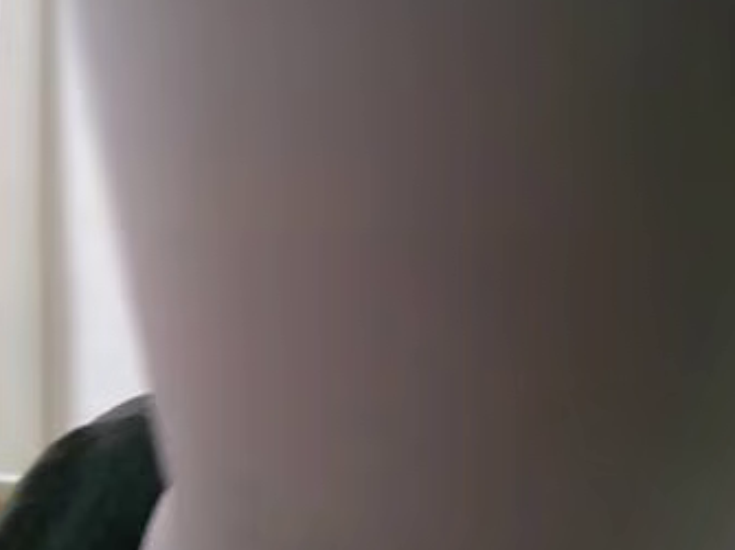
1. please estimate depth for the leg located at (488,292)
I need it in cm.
Depth: 4.9 centimeters.
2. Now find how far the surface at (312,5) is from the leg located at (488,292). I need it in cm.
Estimated: 2.1 centimeters.
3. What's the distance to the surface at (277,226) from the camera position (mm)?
Depth: 58 millimeters.
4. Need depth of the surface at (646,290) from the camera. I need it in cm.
Roughly 4.7 centimeters.
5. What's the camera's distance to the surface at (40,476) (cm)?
Somewhere near 6.9 centimeters.
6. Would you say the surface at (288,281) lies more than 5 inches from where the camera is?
Nope
